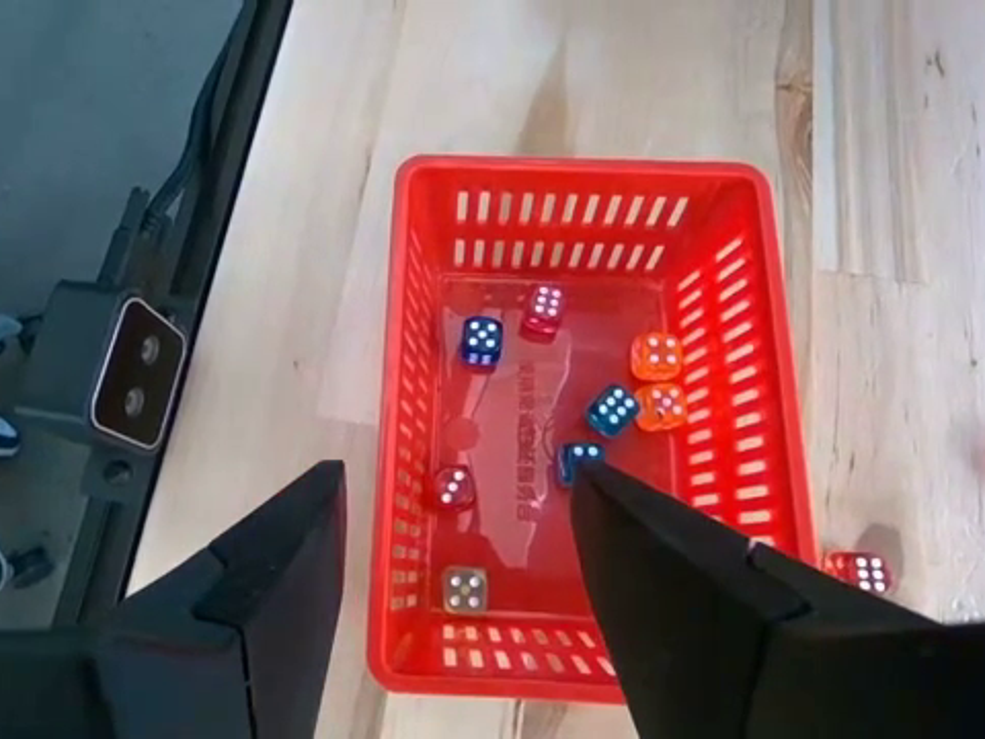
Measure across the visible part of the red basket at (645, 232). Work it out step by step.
Real span ≈ 11.3 cm
Opposite edges: (382, 420), (798, 439)
Apparent span = √((798 - 382)² + (439 - 420)²) = 416 px
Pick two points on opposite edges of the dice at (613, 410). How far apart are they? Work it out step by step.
Real span ≈ 1.7 cm
Opposite edges: (596, 429), (630, 394)
Apparent span = √((630 - 596)² + (429 - 394)²) = 49 px
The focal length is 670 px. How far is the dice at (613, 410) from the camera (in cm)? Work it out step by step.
Distance = focal length × real span / apparent span = 670 × 1.7 / 49 = 23.2 cm
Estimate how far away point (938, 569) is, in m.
0.221
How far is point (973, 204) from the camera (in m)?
0.259
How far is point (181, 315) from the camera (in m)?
0.257
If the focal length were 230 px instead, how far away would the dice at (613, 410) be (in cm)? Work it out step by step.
Distance = focal length × real span / apparent span = 230 × 1.7 / 49 = 8.0 cm
